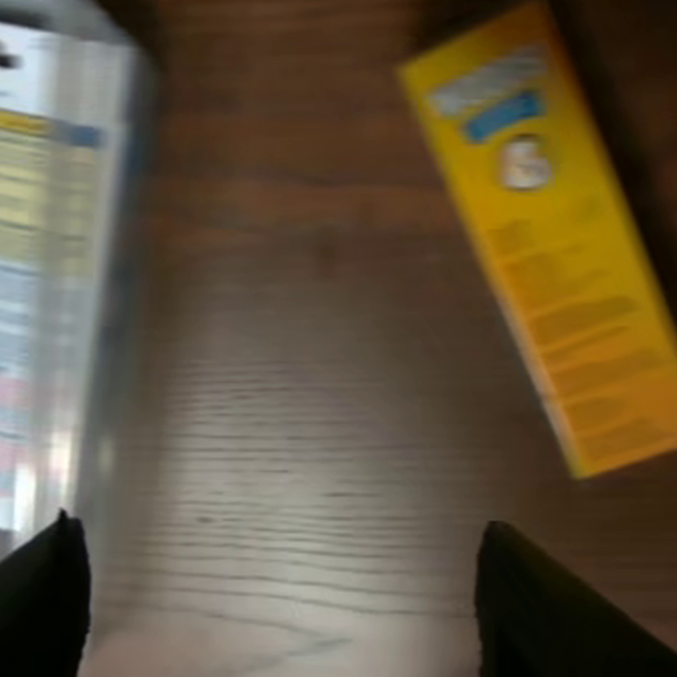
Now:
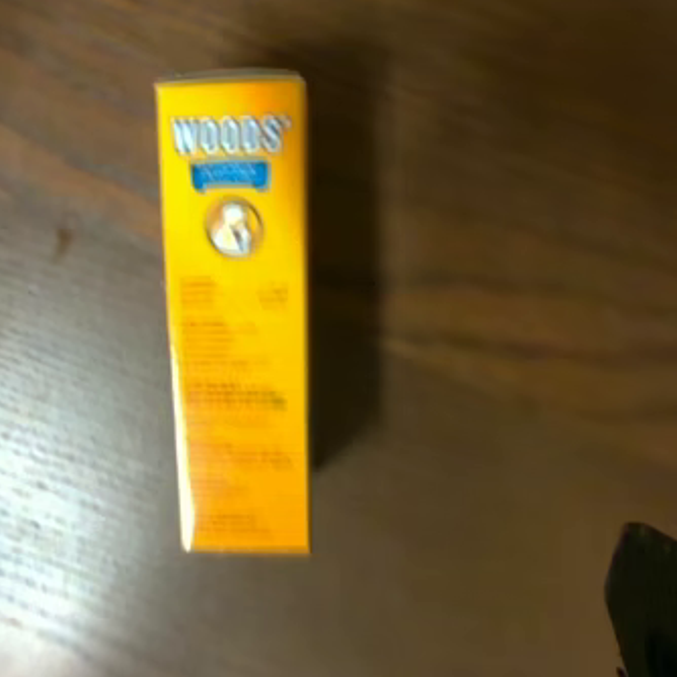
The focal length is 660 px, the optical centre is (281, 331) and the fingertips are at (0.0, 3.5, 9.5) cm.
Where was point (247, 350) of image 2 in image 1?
[577, 270]
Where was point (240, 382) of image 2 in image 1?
[581, 301]
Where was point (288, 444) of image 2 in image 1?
[651, 341]
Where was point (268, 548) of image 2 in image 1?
[671, 444]
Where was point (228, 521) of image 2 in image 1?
[616, 435]
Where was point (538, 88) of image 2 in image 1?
out of view
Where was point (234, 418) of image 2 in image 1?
[589, 338]
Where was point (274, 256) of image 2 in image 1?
[573, 171]
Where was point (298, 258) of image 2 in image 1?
[599, 163]
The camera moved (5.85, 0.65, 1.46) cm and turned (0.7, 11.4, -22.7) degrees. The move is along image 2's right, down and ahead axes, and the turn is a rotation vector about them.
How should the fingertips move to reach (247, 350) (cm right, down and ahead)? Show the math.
In image 1: (577, 270)
Lens distortion: small
With the camera's turn undone = (577, 270) rotated by (-0.7, -11.4, 22.7) degrees = (432, 368)
Disparity in x = 432 - 247 = 185 px
Pixels from centre = 432 - 281 = 151 px
Depth = (focal length * move right - pixels from centre * move ahead) / disparity = (660 * 5.85 - 151 * 1.46) / 185 = (3861 - 220.46) / 185 = 3640.54 / 185 = 19.7 cm
Right of the camera = (x - centre x) * depth / focal length = (247 - 281) * 19.7 / 660 = -1.0 cm
Down from the camera = (y - centre y) * depth / focal length = (350 - 331) * 19.7 / 660 = 0.6 cm
Offset = (right, down, depth) - fingertips = (-1.0, 0.6, 19.7) - (0.0, 3.5, 9.5) = (-1.0, -2.9, 10.2) cm
Between the fingers? no
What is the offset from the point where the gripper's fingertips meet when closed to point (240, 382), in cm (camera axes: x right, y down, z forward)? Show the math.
In image 1: (581, 301)
Lens distortion: small
With the camera's turn undone = (581, 301) rotated by (-0.7, -11.4, 22.7) degrees = (425, 396)
Disparity in x = 425 - 240 = 185 px
Pixels from centre = 425 - 281 = 144 px
Depth = (focal length * move right - pixels from centre * move ahead) / disparity = (660 * 5.85 - 144 * 1.46) / 185 = (3861 - 210.24) / 185 = 3650.76 / 185 = 19.7 cm
Right of the camera = (x - centre x) * depth / focal length = (240 - 281) * 19.7 / 660 = -1.2 cm
Down from the camera = (y - centre y) * depth / focal length = (382 - 331) * 19.7 / 660 = 1.5 cm
Offset = (right, down, depth) - fingertips = (-1.2, 1.5, 19.7) - (0.0, 3.5, 9.5) = (-1.2, -2.0, 10.2) cm
Between the fingers? no
